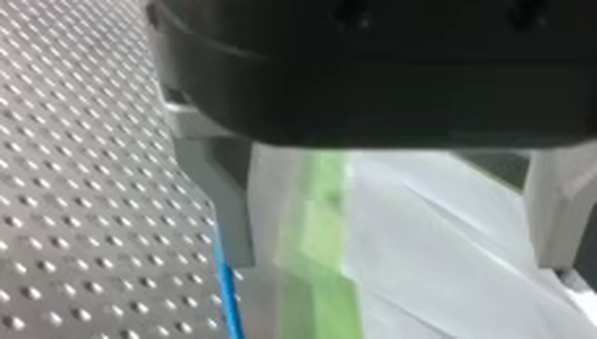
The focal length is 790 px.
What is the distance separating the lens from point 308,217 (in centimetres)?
50.4

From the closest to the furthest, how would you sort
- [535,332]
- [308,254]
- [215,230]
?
1. [215,230]
2. [308,254]
3. [535,332]

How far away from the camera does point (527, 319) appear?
0.602m

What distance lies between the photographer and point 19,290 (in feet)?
0.996

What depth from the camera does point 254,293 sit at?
39.0 cm

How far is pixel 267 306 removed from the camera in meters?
0.386

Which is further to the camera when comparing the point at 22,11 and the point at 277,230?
the point at 22,11

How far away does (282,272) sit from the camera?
1.386 feet

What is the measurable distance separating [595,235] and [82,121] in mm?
560

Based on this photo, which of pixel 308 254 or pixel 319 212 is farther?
pixel 319 212

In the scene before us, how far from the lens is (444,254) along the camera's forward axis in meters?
0.614

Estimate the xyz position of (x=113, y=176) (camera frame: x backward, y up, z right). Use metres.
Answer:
(-0.417, -0.004, -0.096)

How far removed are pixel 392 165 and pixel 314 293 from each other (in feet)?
1.030

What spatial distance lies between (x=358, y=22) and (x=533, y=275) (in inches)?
27.90

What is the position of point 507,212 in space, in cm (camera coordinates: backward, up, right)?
(-82.5, -4.5, 22.0)

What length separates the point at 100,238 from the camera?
36.2 cm

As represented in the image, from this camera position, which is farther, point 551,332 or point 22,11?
point 551,332

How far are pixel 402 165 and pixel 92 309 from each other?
461 mm

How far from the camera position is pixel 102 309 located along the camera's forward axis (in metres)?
0.321

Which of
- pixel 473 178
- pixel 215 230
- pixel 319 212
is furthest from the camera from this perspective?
pixel 473 178

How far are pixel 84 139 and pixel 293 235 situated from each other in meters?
0.129

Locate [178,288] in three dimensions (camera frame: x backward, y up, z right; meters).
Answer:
(-0.359, -0.054, -0.054)

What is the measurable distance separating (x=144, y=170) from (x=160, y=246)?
0.071 metres
